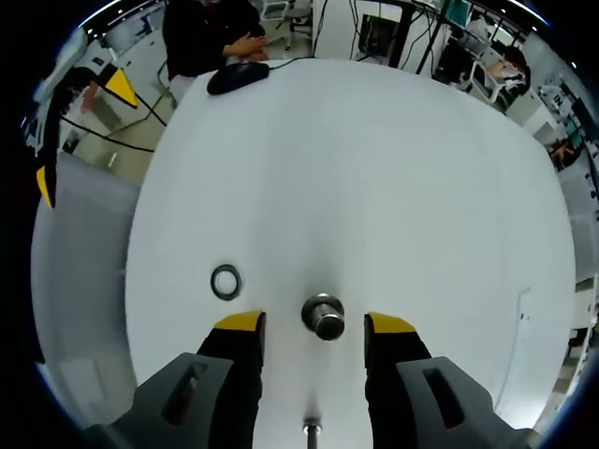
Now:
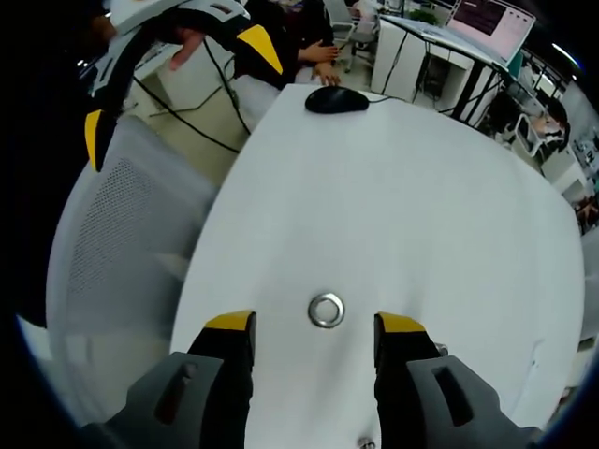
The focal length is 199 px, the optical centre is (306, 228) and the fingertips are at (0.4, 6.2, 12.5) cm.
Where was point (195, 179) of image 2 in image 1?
[122, 189]
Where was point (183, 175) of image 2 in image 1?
[114, 189]
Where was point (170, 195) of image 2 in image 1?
[104, 210]
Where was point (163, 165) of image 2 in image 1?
[94, 186]
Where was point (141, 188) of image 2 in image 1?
[83, 210]
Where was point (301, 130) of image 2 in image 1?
[207, 115]
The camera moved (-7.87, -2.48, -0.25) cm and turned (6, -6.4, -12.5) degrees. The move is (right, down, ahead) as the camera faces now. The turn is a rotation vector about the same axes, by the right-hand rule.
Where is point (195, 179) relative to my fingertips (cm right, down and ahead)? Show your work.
Same point in image 1: (122, 189)
Lens distortion: too large to triangulate
Estimated depth ≈ 21.8 cm
Right of the camera ≈ -14.1 cm
Down from the camera ≈ -6.3 cm
From the fingertips = (right, down, depth) - fingertips = (-14.1, -6.3, 21.8) - (0.4, 6.2, 12.5) = (-14.5, -12.5, 9.3) cm
If I closed now, would that point be between the fingertips? no
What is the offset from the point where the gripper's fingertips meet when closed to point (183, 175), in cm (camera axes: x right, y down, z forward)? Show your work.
Same point in image 1: (114, 189)
Lens distortion: too large to triangulate
Estimated depth ≈ 20.4 cm
Right of the camera ≈ -15.1 cm
Down from the camera ≈ -6.6 cm
From the fingertips = (right, down, depth) - fingertips = (-15.1, -6.6, 20.4) - (0.4, 6.2, 12.5) = (-15.5, -12.8, 7.9) cm
If I closed now, would that point be between the fingertips? no
